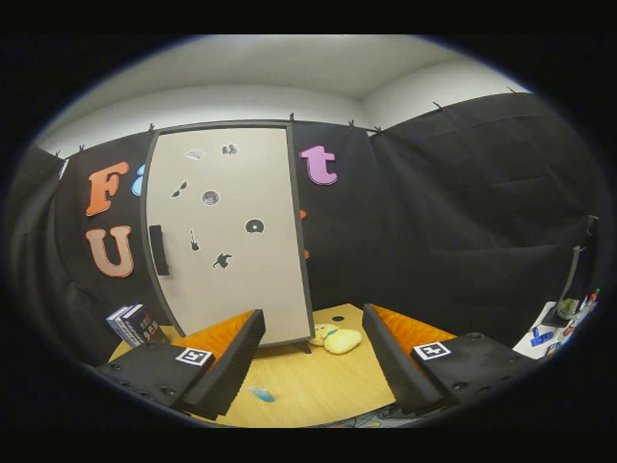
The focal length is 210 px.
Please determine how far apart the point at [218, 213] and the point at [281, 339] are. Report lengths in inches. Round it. Around 16 in.
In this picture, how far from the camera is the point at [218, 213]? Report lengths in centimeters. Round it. It's 47 cm away.
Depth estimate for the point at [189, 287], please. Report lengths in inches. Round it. It's about 17 in away.
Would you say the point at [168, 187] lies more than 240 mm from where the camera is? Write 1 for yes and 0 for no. 1
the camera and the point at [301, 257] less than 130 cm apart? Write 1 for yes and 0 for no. 1
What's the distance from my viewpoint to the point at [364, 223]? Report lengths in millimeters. Its depth is about 1270 mm.
